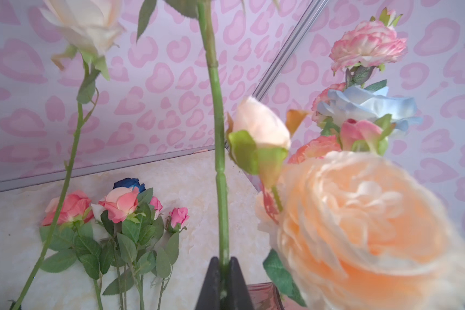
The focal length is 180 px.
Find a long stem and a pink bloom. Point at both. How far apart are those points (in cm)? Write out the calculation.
Long stem: at (98, 290), depth ≈ 33.4 cm
Pink bloom: at (370, 44), depth ≈ 20.0 cm
Gap across the image ≈ 51.8 cm
Depth gap = 33.4 - 20.0 = 13.4 cm
Straight-line distance = √(gap across the image² + depth gap²) = √(51.8² + 13.4²) = 53.5 cm
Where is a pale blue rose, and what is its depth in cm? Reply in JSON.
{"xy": [355, 103], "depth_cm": 18.9}
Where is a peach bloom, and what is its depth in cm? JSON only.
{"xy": [339, 230], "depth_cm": 6.7}
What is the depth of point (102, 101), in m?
0.391
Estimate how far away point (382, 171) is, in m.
0.077
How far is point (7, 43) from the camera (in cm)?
25.5
